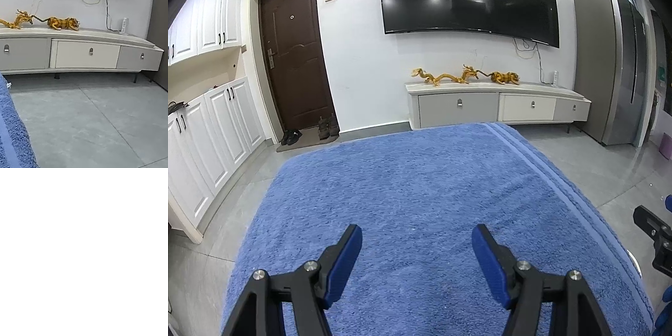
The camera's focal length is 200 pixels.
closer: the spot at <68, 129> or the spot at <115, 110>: The spot at <68, 129>
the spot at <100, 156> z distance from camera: 0.92 m
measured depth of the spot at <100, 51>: 1.58 m
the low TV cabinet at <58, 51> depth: 1.41 m
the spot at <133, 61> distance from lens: 1.79 m
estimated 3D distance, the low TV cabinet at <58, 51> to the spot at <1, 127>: 1.17 m
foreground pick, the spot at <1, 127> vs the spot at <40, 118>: The spot at <1, 127>
